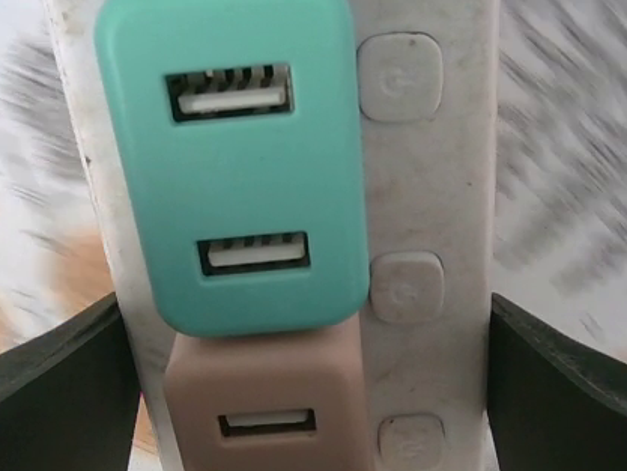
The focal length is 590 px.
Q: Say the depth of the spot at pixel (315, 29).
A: Around 7.6 centimetres.
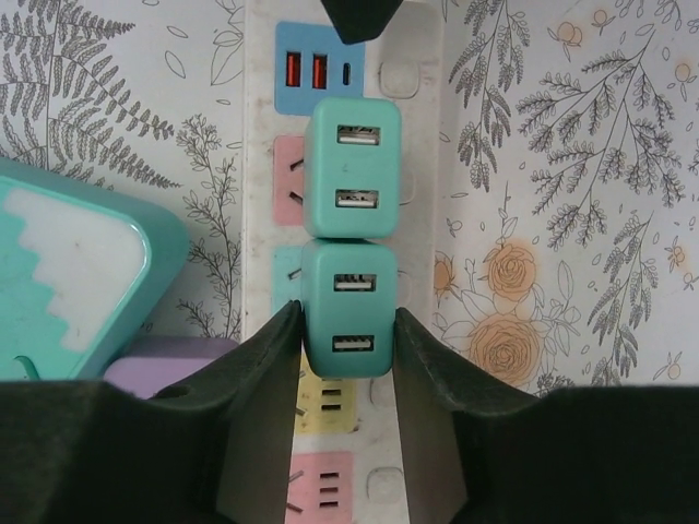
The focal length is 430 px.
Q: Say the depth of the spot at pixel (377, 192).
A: Around 12.4 centimetres.
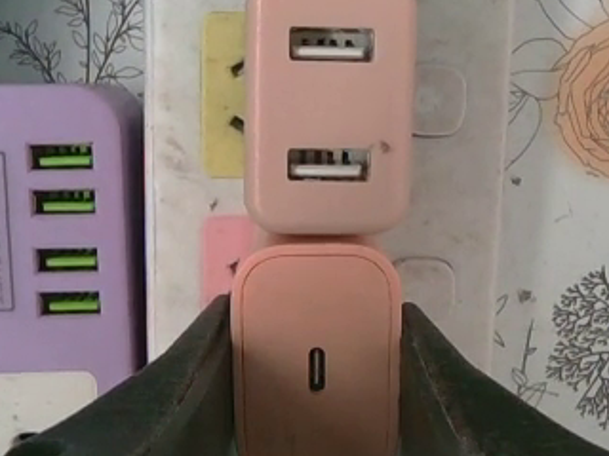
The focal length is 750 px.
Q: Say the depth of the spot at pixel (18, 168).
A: Around 15.5 centimetres.
